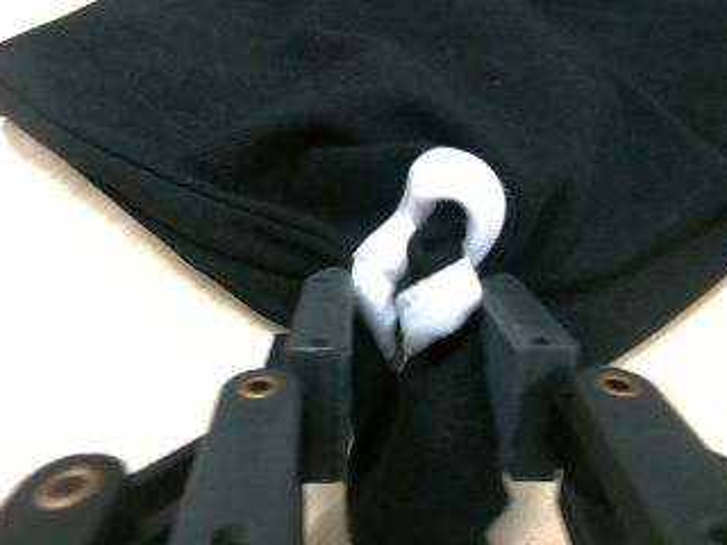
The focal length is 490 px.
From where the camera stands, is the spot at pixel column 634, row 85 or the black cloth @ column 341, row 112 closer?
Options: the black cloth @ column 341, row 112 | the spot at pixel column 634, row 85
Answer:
the black cloth @ column 341, row 112
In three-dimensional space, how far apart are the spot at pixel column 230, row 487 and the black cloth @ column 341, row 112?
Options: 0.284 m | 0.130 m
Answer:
0.130 m
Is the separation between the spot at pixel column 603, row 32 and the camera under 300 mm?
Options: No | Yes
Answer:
Yes
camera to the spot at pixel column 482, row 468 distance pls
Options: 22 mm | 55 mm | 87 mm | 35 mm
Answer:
87 mm
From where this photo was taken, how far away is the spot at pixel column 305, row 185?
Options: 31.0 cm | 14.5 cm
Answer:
14.5 cm
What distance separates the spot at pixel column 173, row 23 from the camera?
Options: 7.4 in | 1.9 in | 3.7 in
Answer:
7.4 in
